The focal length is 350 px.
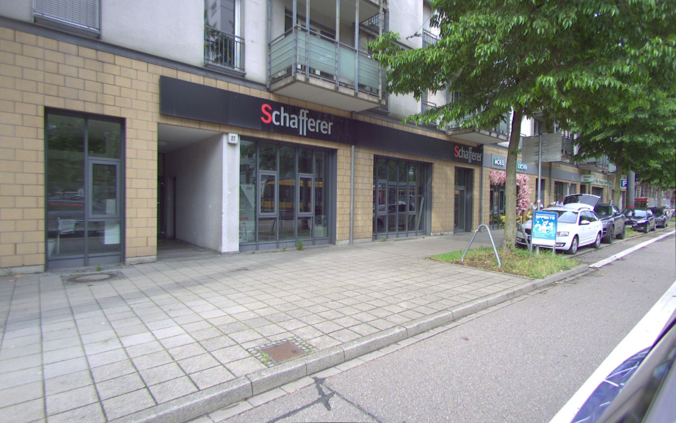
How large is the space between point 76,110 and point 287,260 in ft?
16.8

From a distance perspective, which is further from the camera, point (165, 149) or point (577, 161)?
point (577, 161)

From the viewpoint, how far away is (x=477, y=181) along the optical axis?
55.1ft

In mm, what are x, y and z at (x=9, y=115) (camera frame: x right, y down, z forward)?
(-5659, -1553, 6107)

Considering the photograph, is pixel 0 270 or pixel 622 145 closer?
pixel 0 270

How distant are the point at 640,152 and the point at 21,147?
25.5 metres

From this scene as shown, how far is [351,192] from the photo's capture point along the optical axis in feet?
37.3

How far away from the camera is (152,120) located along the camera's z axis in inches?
299

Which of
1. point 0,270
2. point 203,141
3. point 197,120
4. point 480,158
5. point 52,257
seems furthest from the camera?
point 480,158

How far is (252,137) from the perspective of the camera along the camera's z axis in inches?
375

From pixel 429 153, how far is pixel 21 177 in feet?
40.4

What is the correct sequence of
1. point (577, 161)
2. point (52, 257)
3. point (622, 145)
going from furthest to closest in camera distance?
1. point (577, 161)
2. point (622, 145)
3. point (52, 257)

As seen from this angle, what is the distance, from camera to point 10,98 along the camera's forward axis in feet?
20.0

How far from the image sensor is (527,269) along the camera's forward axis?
785 centimetres

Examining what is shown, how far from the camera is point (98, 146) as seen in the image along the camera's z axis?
37.1 ft

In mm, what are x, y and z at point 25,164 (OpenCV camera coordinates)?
(-5510, -739, 6263)

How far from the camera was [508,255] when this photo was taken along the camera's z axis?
29.2 feet

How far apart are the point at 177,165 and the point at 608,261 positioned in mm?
13337

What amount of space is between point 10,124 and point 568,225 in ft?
47.4

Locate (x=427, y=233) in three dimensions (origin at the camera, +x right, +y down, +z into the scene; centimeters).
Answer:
(401, 108, 1480)

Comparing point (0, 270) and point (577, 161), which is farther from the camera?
point (577, 161)

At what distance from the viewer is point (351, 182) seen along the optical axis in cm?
1136

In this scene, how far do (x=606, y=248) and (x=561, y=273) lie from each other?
756 centimetres
